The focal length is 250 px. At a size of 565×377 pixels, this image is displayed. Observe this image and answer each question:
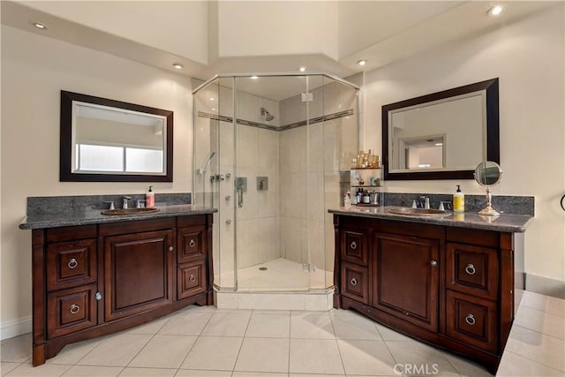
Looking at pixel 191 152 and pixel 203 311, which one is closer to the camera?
pixel 203 311

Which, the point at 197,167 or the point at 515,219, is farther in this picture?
the point at 197,167

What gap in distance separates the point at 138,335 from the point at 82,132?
1730 mm

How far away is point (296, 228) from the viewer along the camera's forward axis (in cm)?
323

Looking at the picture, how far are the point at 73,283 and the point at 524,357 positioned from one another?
98.0 inches

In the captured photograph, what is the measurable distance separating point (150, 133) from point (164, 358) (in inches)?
77.8

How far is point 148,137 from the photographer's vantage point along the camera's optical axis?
2.56m

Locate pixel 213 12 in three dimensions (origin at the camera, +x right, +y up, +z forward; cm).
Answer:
(-65, 164, 238)

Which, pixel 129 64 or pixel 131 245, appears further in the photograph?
pixel 129 64

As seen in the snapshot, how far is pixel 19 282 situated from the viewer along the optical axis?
1949 millimetres

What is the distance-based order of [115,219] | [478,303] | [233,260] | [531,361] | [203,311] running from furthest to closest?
[233,260] > [203,311] > [115,219] > [478,303] > [531,361]

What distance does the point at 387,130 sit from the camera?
255 centimetres

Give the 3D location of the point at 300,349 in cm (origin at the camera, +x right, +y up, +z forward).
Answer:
(12, -110, 174)

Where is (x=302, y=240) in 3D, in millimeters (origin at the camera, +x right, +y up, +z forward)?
(246, -644, 3150)

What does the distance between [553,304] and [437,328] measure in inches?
27.1

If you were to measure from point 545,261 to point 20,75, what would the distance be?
403 cm

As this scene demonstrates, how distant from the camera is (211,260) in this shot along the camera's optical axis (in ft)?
7.98

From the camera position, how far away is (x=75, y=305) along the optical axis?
1714mm

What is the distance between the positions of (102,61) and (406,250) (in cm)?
301

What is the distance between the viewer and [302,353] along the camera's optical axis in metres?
1.69

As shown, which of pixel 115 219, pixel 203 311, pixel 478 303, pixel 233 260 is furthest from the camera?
pixel 233 260

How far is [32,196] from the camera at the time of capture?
197cm

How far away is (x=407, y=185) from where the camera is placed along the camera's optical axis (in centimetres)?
243
